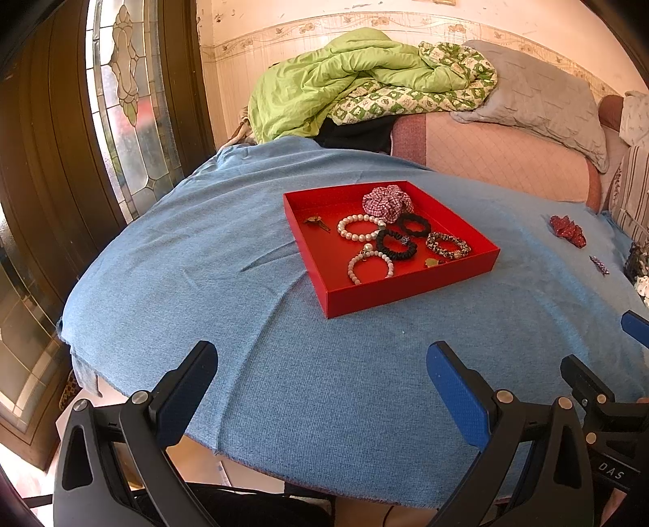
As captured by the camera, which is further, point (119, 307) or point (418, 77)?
point (418, 77)

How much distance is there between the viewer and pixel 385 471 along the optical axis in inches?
5.19

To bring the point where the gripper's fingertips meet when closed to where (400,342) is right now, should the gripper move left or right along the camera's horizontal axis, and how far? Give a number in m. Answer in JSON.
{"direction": "right", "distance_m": 0.069}

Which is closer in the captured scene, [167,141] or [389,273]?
[389,273]

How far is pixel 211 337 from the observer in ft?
0.720

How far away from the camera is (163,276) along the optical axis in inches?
11.30

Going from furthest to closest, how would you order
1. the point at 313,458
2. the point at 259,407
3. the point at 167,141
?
the point at 167,141, the point at 259,407, the point at 313,458

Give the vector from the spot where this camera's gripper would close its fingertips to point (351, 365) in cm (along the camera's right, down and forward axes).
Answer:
(2.4, 4.3, 6.5)

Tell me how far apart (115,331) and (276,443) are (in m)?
0.239

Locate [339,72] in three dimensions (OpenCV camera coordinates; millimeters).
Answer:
(51, -612, 588)

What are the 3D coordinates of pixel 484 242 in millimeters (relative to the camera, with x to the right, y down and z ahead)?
(217, -38, 285)

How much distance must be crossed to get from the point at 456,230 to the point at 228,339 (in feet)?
1.107

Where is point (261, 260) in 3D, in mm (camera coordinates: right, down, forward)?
(-78, -13, 306)

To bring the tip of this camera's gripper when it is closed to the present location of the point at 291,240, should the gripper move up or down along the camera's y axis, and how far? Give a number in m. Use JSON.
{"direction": "up", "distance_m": 0.077}

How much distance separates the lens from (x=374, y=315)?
0.236m

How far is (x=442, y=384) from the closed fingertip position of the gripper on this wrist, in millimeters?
67

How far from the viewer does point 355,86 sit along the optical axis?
0.637 meters

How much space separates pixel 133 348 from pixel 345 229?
321mm

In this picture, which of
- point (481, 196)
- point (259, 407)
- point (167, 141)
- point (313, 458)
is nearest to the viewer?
point (313, 458)

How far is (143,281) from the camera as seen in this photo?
0.924 feet

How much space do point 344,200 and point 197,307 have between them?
29.4cm

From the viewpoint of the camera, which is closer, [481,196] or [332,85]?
[481,196]

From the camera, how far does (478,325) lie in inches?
8.46

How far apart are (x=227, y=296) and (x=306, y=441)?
0.564 feet

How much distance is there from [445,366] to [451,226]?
0.316 m

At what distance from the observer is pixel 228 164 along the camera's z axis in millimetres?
645

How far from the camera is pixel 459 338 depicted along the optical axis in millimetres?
207
